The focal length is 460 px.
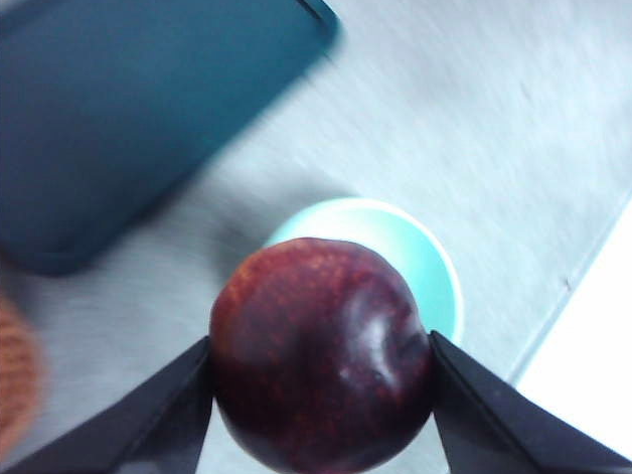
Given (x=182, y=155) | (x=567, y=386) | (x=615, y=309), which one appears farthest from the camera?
(x=615, y=309)

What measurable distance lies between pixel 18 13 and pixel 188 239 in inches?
7.25

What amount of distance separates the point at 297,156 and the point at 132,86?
0.12m

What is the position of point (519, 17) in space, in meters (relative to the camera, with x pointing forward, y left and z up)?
(0.393, -0.176, 0.189)

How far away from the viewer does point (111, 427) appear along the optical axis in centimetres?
8.0

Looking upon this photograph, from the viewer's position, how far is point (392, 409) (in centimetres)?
9.5

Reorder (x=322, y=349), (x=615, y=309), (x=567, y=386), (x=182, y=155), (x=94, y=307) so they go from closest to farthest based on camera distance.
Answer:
1. (x=322, y=349)
2. (x=94, y=307)
3. (x=182, y=155)
4. (x=567, y=386)
5. (x=615, y=309)

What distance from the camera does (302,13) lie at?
0.34 m

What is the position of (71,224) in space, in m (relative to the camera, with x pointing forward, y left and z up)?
(0.277, 0.146, 0.007)

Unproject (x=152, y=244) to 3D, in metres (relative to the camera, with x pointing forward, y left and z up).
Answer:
(0.289, 0.102, -0.004)

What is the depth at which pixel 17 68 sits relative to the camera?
0.29 m

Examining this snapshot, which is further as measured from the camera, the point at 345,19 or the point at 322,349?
the point at 345,19

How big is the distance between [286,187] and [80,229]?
130 millimetres

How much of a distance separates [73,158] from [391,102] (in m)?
0.22

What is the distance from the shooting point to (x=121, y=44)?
309mm

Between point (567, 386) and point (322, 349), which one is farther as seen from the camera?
point (567, 386)

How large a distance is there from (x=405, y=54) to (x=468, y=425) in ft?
1.07

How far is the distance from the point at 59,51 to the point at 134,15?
0.06 meters

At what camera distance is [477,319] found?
1.070ft

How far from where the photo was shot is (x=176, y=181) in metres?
0.30

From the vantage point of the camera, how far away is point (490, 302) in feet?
1.09

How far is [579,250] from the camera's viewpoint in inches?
14.05

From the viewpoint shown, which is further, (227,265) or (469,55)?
(469,55)
